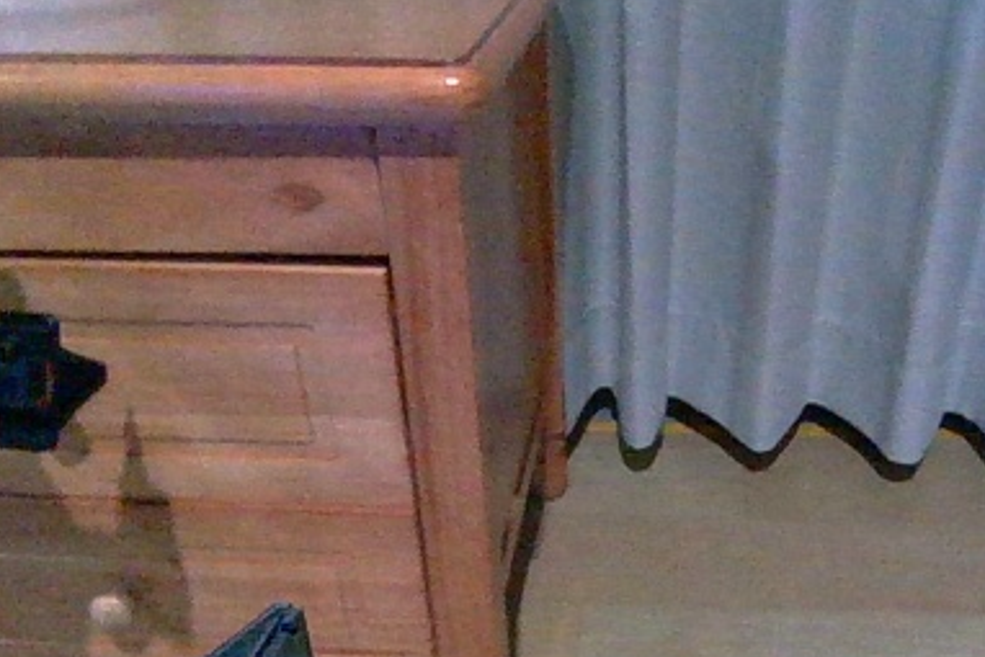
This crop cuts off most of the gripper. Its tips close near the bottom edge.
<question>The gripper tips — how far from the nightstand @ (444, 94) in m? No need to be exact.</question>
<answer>0.39 m</answer>
